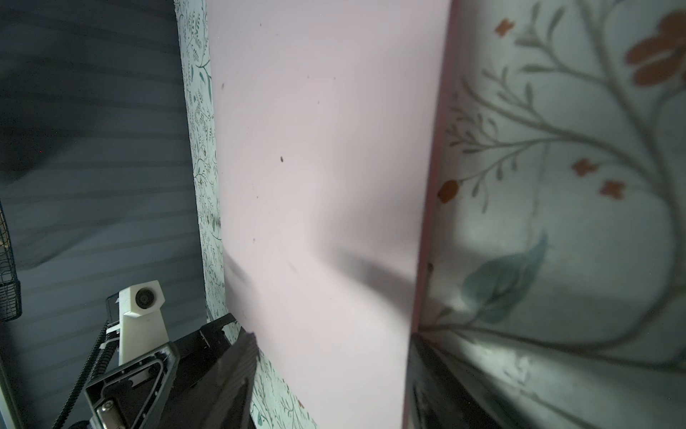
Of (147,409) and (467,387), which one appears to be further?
(147,409)

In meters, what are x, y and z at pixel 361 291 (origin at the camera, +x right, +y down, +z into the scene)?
(0.007, 0.031, 0.105)

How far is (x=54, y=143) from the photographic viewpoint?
417 millimetres

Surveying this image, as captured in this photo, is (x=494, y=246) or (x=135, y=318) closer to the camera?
(x=494, y=246)

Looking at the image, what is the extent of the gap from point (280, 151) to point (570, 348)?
0.414 feet

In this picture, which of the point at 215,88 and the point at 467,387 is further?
the point at 215,88

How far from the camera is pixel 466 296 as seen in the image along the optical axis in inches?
3.32

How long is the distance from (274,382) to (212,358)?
3.17 inches

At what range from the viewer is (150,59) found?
0.478 meters

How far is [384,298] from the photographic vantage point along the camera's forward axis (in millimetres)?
97

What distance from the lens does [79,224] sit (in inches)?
18.27

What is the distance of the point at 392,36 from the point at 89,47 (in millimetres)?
647

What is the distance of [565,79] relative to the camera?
0.191 ft

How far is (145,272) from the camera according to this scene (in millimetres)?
556

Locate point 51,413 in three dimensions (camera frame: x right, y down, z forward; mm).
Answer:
(-636, 406, 501)

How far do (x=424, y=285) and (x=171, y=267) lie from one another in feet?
2.251

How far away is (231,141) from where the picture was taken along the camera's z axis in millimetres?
175

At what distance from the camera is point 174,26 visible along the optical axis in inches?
19.35

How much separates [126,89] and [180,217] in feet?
0.894

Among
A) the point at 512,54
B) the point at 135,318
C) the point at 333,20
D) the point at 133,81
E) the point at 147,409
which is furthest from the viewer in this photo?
the point at 133,81

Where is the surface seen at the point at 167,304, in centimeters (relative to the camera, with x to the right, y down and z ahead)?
(-45.3, 21.6, 60.3)

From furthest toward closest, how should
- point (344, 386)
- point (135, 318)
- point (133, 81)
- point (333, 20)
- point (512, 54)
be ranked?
point (133, 81) > point (135, 318) > point (344, 386) > point (333, 20) > point (512, 54)
